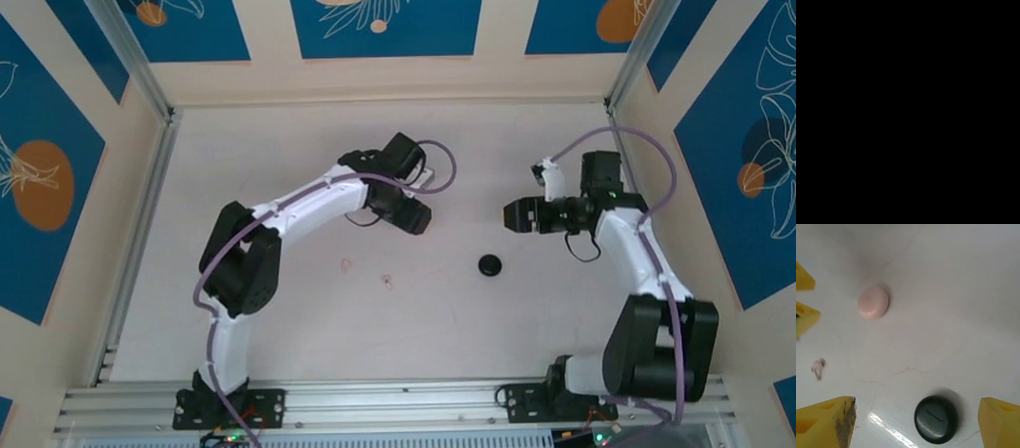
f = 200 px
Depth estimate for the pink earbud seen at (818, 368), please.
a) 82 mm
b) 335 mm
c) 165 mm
b
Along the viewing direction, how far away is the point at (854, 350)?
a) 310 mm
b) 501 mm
a
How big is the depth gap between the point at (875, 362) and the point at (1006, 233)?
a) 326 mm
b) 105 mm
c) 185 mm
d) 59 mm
d
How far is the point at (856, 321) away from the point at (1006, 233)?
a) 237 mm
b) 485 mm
a
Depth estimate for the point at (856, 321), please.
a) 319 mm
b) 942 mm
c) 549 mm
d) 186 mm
a
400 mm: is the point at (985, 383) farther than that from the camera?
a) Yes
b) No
b
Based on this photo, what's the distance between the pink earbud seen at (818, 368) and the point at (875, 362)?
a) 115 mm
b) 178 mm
a
